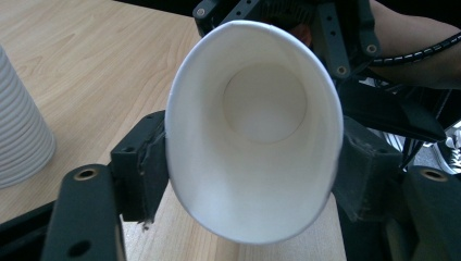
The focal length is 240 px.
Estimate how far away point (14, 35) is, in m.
0.332
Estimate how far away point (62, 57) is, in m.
0.317
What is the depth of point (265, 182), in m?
0.105
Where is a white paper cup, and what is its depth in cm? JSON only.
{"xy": [253, 120], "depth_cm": 13.3}
